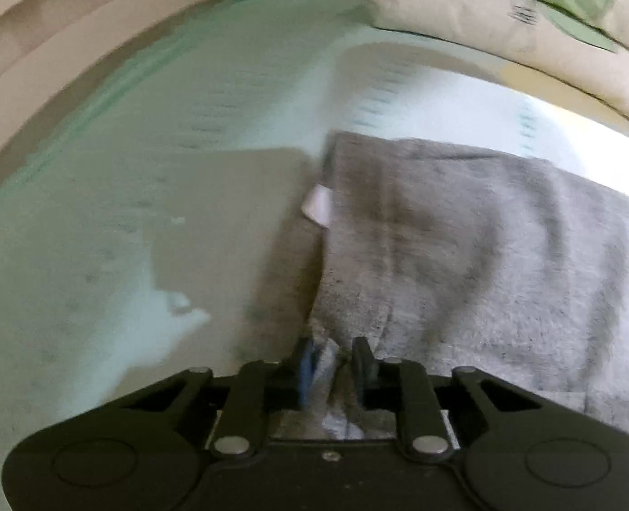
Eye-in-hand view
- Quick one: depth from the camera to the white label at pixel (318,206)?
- 0.232 m
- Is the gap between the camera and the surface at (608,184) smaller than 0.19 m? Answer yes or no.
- no
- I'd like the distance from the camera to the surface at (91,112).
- 0.367 m
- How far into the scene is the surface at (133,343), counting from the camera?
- 0.189 m
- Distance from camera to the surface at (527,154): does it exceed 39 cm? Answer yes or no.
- no
